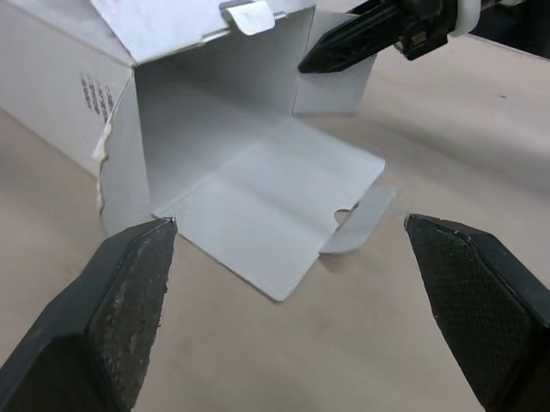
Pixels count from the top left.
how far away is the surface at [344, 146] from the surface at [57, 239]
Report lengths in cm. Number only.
20.4
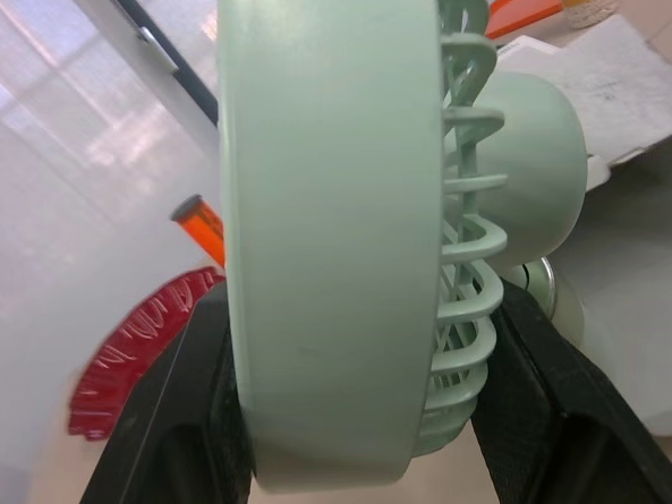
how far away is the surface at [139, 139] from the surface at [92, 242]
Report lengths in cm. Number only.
21.9
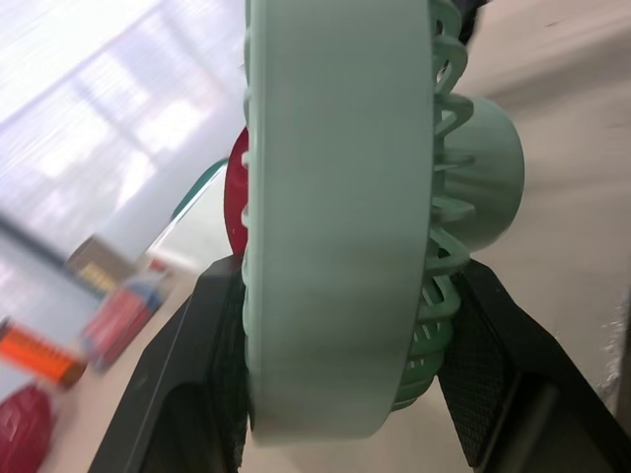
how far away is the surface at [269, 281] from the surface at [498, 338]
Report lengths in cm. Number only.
3.7
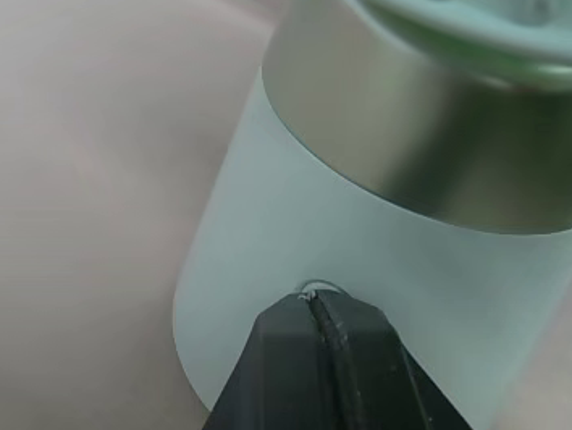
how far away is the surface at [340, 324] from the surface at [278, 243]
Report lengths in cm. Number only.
3.0
